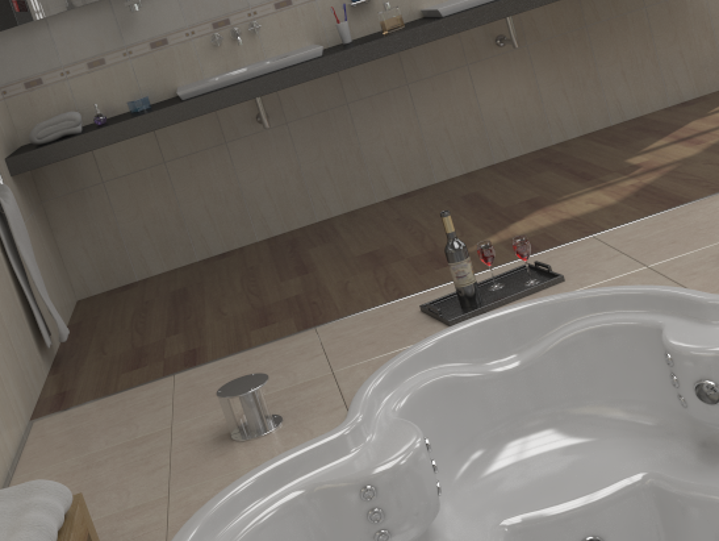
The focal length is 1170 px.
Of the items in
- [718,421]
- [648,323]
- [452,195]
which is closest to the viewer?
[718,421]

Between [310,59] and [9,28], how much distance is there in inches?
54.3

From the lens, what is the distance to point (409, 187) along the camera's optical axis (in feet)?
18.5

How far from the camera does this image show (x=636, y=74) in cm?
568

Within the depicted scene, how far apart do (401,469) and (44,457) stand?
123 cm

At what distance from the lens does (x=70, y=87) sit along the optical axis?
5.31 m

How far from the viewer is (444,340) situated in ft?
11.3

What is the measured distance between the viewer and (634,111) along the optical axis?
18.8ft

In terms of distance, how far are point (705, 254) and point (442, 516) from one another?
43.6 inches

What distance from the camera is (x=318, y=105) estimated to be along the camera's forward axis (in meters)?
5.50

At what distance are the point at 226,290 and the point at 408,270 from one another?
3.00 ft

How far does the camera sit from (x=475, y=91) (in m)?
5.59

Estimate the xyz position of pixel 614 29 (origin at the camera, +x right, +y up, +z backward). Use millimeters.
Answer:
(1228, 1161, -5618)

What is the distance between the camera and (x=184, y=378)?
3851 millimetres

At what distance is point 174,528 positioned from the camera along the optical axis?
276cm

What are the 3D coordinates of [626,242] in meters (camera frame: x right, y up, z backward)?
(0.87, 0.09, -3.84)

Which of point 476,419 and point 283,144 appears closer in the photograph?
point 476,419

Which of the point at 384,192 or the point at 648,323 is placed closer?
the point at 648,323

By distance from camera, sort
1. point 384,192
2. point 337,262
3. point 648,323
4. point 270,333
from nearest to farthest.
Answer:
point 648,323 < point 270,333 < point 337,262 < point 384,192

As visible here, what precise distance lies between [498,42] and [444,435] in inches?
106

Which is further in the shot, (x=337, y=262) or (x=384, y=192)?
(x=384, y=192)

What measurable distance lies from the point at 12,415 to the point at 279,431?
1055 millimetres

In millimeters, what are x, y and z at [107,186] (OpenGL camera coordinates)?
(-1189, 396, -5435)
